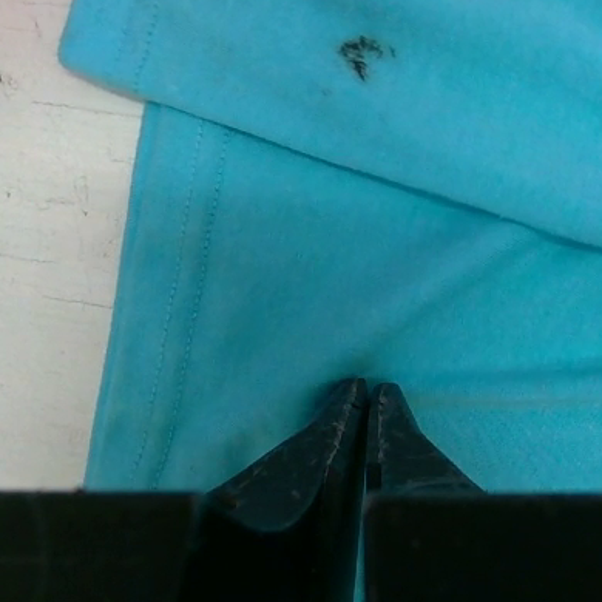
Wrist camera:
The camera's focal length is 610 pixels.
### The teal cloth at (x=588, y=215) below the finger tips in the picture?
No.

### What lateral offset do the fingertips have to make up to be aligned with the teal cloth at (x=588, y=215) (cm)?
5.0 cm to the right.

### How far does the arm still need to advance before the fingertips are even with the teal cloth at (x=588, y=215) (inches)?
1.0 in.

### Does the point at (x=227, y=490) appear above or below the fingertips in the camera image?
Below.

